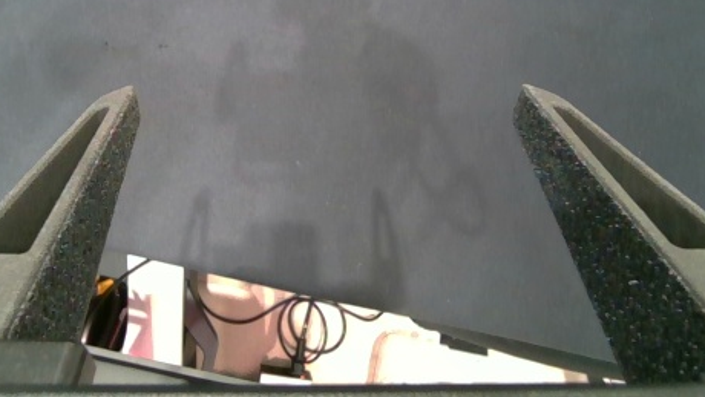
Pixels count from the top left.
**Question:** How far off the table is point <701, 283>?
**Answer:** It's 22.2 centimeters up.

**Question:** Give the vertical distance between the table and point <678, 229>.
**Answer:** It's 21.0 centimeters up.

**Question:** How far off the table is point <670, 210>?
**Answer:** Its height is 20.8 centimeters.

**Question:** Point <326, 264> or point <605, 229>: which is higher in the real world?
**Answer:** It's point <605, 229>.

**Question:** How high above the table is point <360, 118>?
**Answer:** Its height is 0.0 centimeters.

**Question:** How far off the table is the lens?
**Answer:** The camera is at 29.3 centimeters.

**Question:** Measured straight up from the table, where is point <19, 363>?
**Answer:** Its height is 22.9 centimeters.

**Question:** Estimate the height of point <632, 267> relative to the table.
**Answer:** It's 21.1 centimeters up.

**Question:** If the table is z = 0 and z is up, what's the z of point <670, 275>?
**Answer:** Its height is 22.0 centimeters.

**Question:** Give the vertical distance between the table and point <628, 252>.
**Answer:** It's 21.1 centimeters up.

